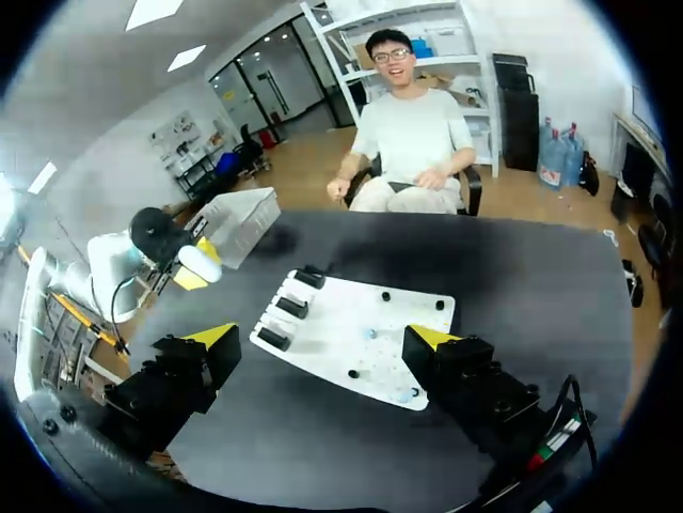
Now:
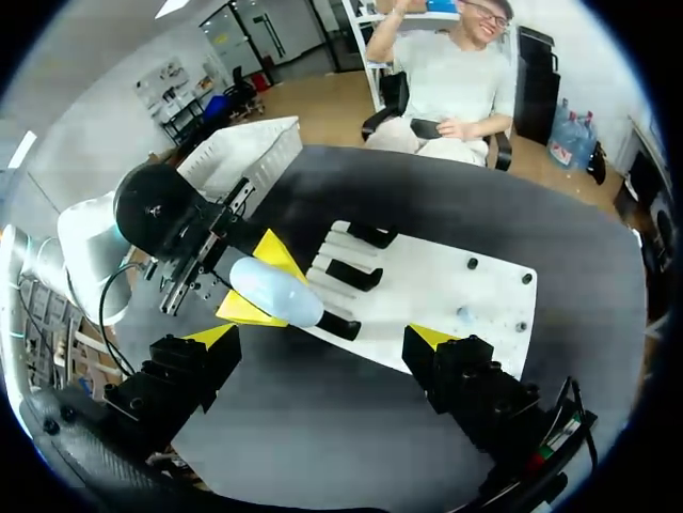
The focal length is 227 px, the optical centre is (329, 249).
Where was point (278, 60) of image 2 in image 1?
[283, 116]
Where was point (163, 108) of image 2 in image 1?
[177, 162]
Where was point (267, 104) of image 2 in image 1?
[273, 162]
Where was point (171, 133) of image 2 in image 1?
[184, 186]
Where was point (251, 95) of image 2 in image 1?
[258, 153]
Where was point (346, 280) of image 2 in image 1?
[288, 311]
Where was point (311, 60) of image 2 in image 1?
[313, 116]
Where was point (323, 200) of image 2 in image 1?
[287, 255]
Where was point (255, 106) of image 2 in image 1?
[262, 164]
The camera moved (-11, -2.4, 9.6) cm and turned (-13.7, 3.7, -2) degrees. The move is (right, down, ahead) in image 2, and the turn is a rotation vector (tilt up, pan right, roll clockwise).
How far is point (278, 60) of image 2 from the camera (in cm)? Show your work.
Same point in image 1: (283, 116)
Lens distortion: too large to triangulate
Estimated depth ≈ 328.4 cm
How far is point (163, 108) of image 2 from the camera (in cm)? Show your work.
Same point in image 1: (177, 162)
Lens distortion: too large to triangulate
Estimated depth ≈ 233.8 cm
